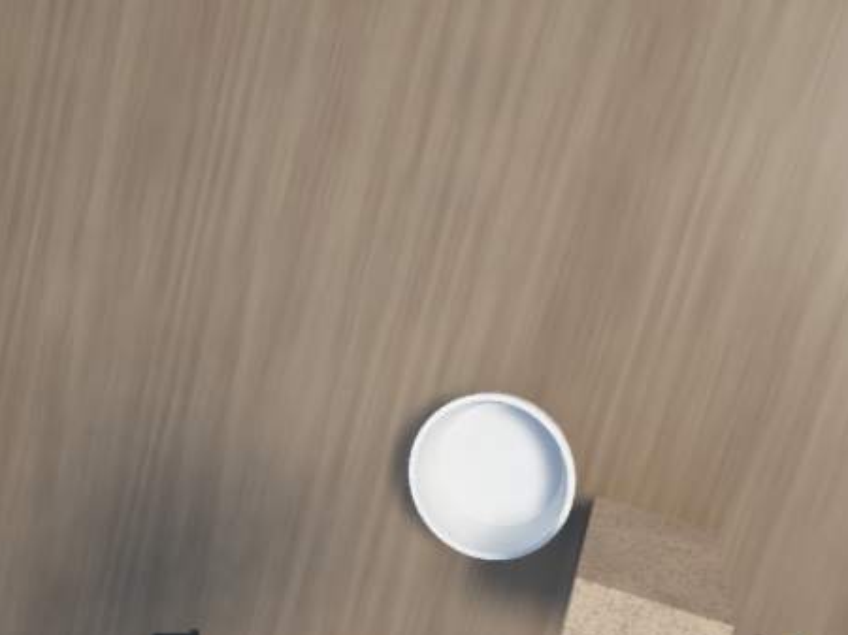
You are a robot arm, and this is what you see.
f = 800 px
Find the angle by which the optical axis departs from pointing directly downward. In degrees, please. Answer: 17
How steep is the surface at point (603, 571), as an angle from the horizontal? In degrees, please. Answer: 90
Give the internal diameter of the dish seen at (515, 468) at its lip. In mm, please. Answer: 68
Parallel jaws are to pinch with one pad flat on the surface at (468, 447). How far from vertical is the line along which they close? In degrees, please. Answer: 0
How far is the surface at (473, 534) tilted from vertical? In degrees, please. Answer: 14
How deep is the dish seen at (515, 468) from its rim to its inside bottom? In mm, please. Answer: 23
